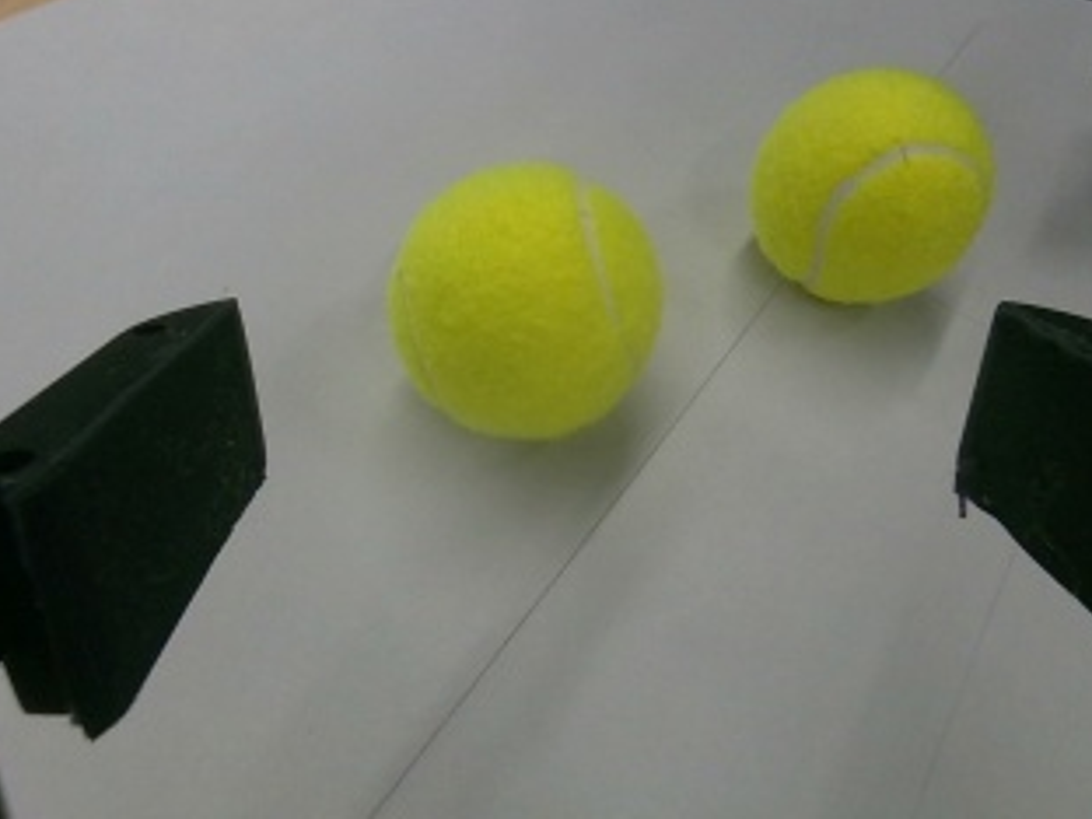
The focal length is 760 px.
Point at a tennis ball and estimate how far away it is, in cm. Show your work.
Position in the image: (523, 285)
Opposite edges: (525, 166), (525, 439)
Span in pixels = 439 - 166 = 273 px
True span ~ 6.2 cm
Depth = focal length * true span / span in pixels = 760 * 6.2 / 273 = 17.3 cm
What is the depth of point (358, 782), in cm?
15.4
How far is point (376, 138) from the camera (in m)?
0.270
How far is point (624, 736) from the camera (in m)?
0.164
